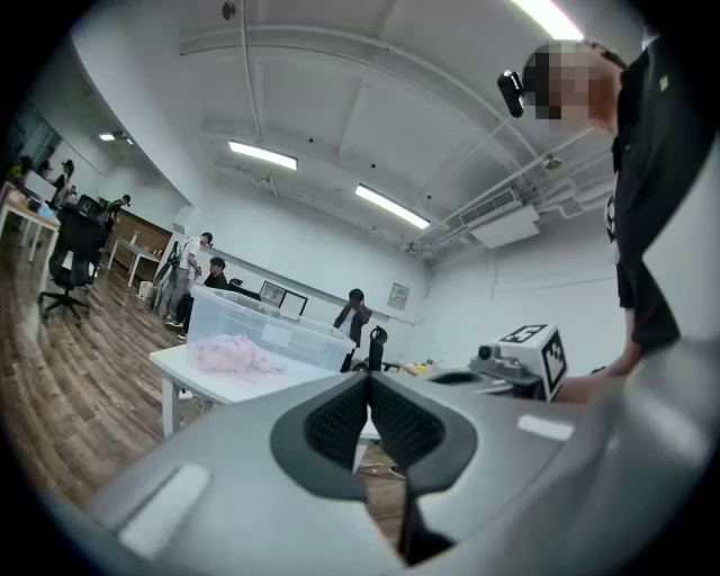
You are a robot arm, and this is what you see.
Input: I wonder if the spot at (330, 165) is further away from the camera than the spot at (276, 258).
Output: Nope.
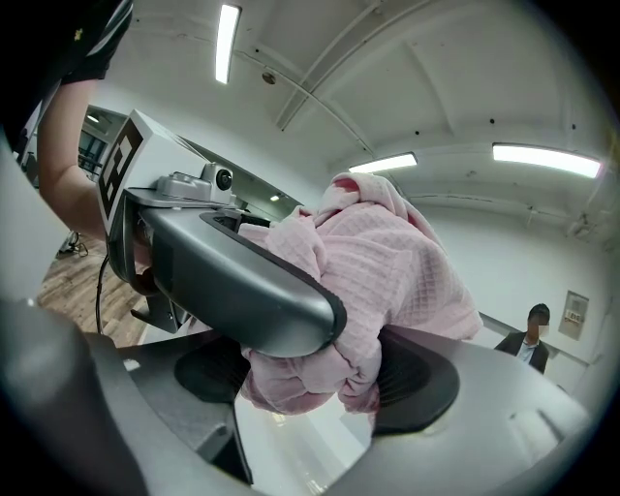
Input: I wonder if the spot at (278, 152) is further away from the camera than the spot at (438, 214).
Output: Yep.
